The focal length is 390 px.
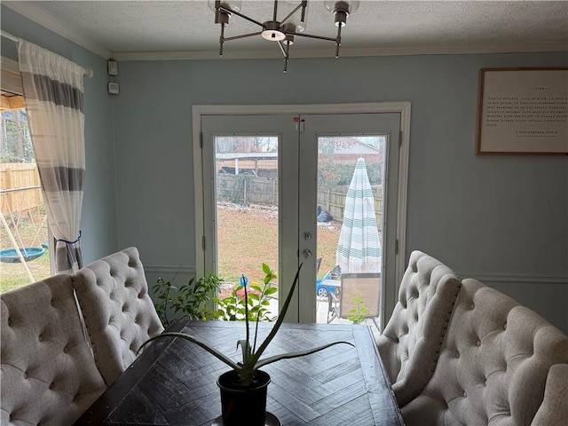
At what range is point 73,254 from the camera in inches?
92.1

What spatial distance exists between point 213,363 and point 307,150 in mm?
1730

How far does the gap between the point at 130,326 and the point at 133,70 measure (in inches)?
77.5

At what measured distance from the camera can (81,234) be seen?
102 inches

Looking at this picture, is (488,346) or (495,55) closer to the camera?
(488,346)

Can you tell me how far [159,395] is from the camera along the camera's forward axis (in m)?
1.29

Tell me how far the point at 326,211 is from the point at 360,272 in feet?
1.73

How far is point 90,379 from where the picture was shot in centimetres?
146

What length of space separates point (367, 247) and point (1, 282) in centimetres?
226

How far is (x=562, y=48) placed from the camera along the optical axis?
103 inches

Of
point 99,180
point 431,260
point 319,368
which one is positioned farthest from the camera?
point 99,180

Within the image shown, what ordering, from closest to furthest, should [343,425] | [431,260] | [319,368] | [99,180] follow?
[343,425]
[319,368]
[431,260]
[99,180]

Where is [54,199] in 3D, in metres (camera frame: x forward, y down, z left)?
(2.21, -0.08, 1.28)

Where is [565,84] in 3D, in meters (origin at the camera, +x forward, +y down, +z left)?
(2.63, -0.86, -1.88)

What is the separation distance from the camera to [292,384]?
4.55 ft

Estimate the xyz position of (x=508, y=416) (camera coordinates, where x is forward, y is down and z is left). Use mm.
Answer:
(1096, 566, -623)

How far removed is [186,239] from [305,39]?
166 cm

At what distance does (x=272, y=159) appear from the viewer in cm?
288

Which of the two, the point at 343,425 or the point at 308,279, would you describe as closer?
the point at 343,425

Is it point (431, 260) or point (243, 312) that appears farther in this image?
point (243, 312)

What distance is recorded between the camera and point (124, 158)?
9.80 ft

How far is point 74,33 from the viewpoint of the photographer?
2.44 meters

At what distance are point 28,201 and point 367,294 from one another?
2.29m
